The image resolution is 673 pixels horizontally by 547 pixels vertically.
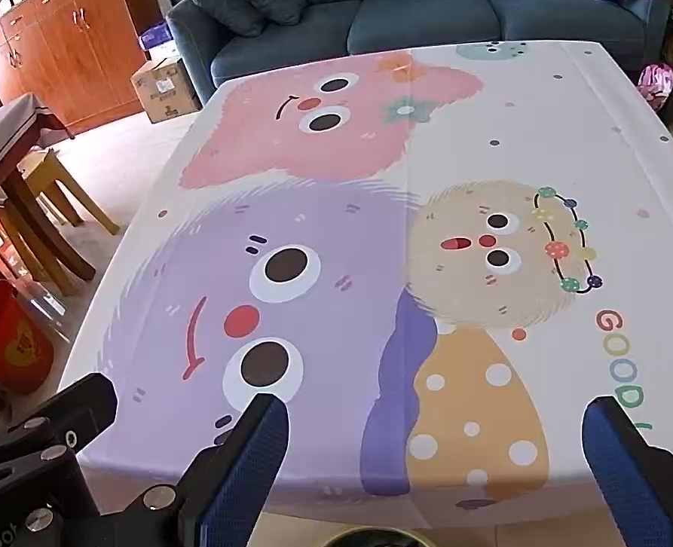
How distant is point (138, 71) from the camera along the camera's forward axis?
2318mm

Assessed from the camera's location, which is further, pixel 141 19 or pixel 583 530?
pixel 141 19

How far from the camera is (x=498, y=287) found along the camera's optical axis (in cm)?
36.5

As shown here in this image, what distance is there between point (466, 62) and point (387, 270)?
0.44m

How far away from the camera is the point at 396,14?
5.568 feet

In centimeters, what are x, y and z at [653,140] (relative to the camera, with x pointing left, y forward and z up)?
(-37.0, 44.3, 16.6)

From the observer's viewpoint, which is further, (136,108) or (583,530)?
(136,108)

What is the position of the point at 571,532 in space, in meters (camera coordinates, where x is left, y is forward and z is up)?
(-0.465, 0.763, -0.546)

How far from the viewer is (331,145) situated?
56.9 cm

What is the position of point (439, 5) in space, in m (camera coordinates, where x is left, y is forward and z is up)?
(-0.387, 1.704, 1.148)

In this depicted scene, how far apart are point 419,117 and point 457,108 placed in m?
0.05

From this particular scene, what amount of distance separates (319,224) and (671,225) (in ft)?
1.16

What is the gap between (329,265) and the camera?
17.09 inches

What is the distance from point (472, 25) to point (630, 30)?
67.3 cm

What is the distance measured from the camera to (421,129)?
54.7cm

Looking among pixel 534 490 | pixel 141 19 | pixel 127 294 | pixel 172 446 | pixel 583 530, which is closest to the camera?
pixel 534 490

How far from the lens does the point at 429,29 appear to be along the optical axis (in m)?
1.62

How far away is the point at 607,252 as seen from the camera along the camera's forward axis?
14.04 inches

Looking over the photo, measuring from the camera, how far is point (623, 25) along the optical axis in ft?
4.66

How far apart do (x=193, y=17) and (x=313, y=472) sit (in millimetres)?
1997

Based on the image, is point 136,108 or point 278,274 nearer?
point 278,274

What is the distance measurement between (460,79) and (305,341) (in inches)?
18.11

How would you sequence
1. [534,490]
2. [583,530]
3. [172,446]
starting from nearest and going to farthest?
[534,490], [172,446], [583,530]
